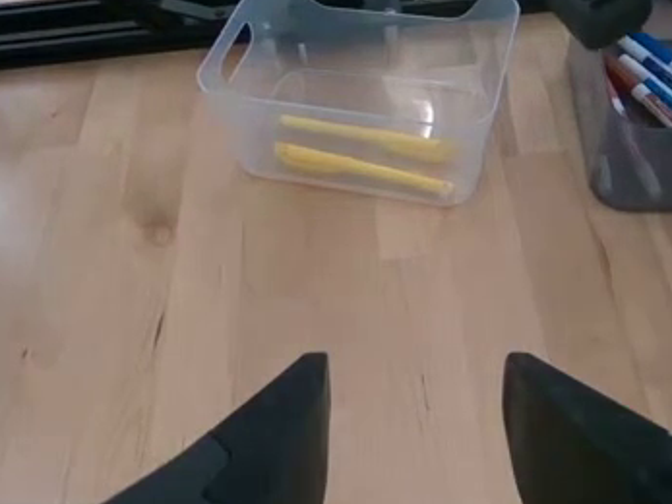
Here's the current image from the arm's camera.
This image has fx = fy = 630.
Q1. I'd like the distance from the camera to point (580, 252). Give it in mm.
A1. 404 mm

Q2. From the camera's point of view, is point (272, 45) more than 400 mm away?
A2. yes

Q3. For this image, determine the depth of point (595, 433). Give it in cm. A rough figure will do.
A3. 7 cm

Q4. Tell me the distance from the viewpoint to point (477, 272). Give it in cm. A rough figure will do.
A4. 40 cm

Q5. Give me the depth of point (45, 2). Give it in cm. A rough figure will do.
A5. 60 cm

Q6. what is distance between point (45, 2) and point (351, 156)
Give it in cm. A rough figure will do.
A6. 37 cm

